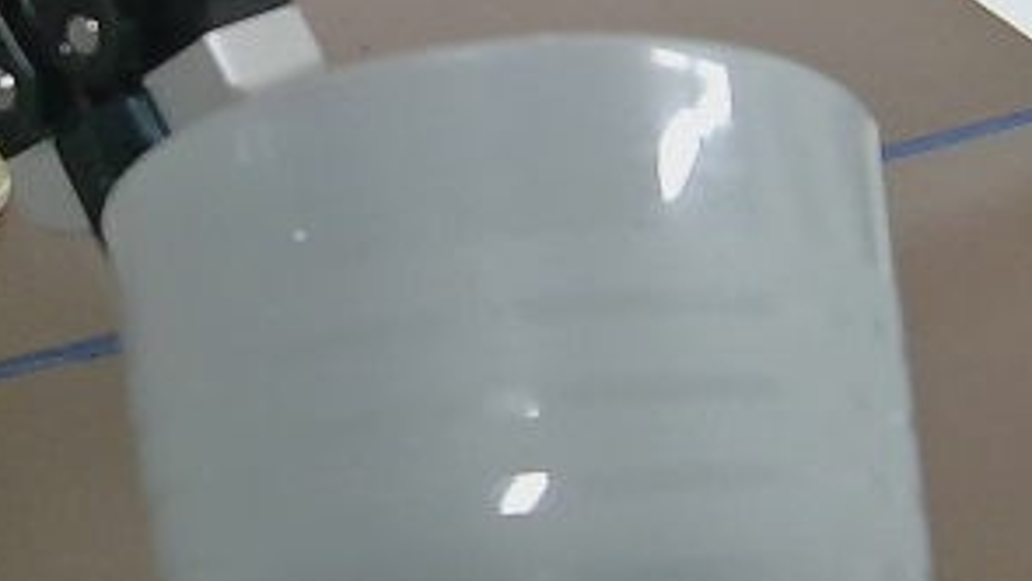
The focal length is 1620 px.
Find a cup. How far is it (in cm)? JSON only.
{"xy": [550, 530], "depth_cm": 13.4}
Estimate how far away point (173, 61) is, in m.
0.18
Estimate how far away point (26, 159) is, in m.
0.20
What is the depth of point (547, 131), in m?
0.14
